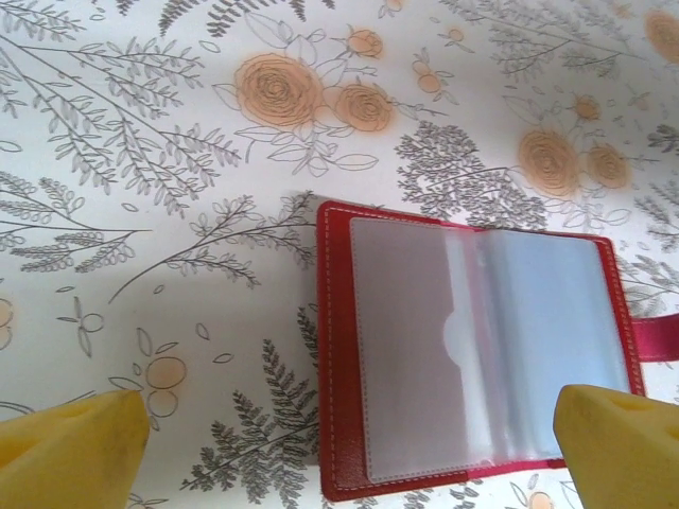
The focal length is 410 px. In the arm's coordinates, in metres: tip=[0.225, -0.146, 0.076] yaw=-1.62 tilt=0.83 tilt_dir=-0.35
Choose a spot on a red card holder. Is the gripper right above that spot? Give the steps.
Red card holder: pixel (345, 479)
Going straight down, the gripper lands at: (297, 403)
Error right in the picture ~ 0.013 m
Error up in the picture ~ -0.023 m
Picture right, in the arm's axes = (cos(yaw), sin(yaw)) = (cos(-1.62), sin(-1.62)) = (-0.049, -0.999)
Picture up, in the arm's axes = (-sin(yaw), cos(yaw)) = (0.999, -0.049)
Move = error right * picture right + error up * picture up = 0.013 * (-0.049, -0.999) + (-0.023) * (0.999, -0.049) = (-0.024, -0.012) m
Goal = tip + move = (0.225, -0.146) + (-0.024, -0.012) = (0.201, -0.158) m
Distance to move = sqrt((-0.024)**2 + (-0.012)**2) = 0.027 m
Lined up (within 0.02 m)? 0.027 >= 0.02, so no
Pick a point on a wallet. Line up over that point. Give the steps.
Wallet: pixel (456, 329)
Going straight down, the gripper lands at: (297, 403)
Error right in the picture ~ 0.064 m
Error up in the picture ~ 0.028 m
Picture right, in the arm's axes = (cos(yaw), sin(yaw)) = (cos(-1.62), sin(-1.62)) = (-0.049, -0.999)
Picture up, in the arm's axes = (-sin(yaw), cos(yaw)) = (0.999, -0.049)
Move = error right * picture right + error up * picture up = 0.064 * (-0.049, -0.999) + 0.028 * (0.999, -0.049) = (0.025, -0.065) m
Goal = tip + move = (0.225, -0.146) + (0.025, -0.065) = (0.250, -0.211) m
Distance to move = sqrt(0.025**2 + (-0.065)**2) = 0.070 m
Lined up to begin with (within 0.02 m)? 0.070 >= 0.02, so no
